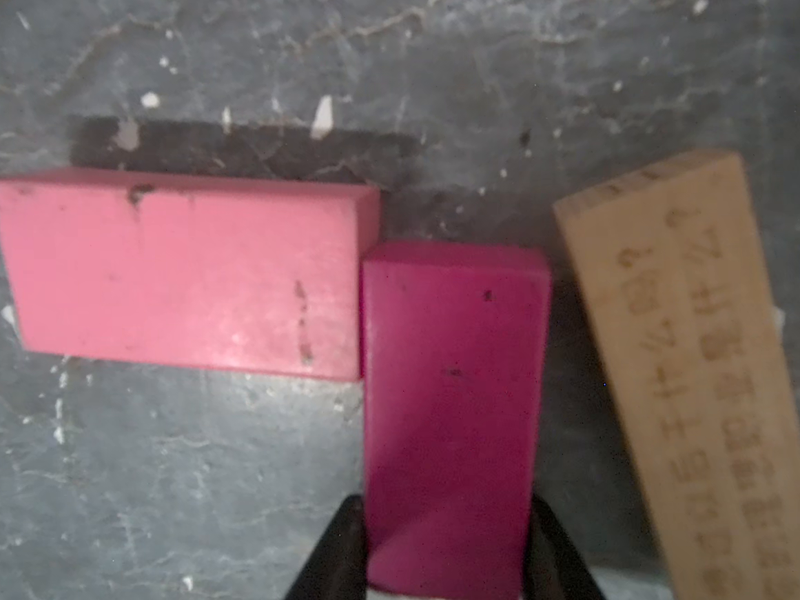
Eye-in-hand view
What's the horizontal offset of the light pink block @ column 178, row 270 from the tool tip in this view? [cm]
4.4 cm left
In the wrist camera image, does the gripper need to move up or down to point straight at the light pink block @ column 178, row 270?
Up
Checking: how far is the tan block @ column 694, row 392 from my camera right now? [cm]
7.1 cm
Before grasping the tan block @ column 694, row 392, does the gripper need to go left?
No
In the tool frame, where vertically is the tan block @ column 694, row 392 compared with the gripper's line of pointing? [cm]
3.8 cm up
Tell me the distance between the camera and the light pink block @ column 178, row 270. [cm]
7.4 cm
